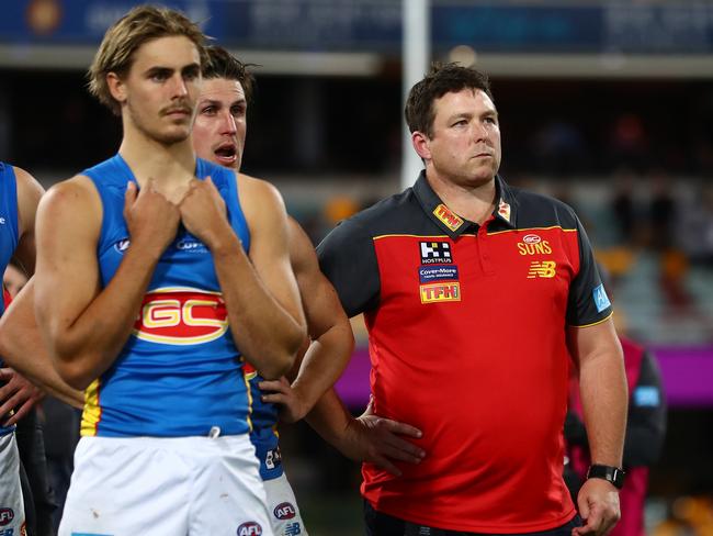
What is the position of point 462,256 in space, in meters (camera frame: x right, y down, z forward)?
(0.33, -0.04, 8.32)

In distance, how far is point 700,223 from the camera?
116 ft

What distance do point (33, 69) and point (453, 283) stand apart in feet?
117

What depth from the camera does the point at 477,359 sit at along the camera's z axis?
812cm

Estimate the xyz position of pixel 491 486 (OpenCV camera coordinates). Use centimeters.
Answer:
(42, 67, 815)

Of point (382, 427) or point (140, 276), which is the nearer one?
point (140, 276)

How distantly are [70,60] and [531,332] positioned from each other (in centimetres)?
3242

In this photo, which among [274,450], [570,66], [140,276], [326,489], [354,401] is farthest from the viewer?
[570,66]

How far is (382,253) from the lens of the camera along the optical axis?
843 cm

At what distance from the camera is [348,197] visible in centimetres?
3903

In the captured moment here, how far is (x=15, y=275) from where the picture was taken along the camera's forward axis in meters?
10.7

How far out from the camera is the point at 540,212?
8.61 meters

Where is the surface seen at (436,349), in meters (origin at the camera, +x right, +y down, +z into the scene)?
(0.25, 0.25, 8.20)

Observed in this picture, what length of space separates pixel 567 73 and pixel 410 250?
34292 millimetres

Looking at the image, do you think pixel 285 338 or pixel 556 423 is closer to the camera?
pixel 285 338

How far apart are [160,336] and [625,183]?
3199cm

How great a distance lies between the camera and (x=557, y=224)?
28.2 feet

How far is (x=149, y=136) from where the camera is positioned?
6.57 m

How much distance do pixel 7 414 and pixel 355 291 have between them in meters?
1.19

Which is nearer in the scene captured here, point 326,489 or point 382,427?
point 382,427

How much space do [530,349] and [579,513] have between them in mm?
601

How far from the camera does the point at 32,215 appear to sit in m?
8.47

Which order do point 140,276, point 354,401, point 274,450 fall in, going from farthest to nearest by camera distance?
point 354,401 → point 274,450 → point 140,276
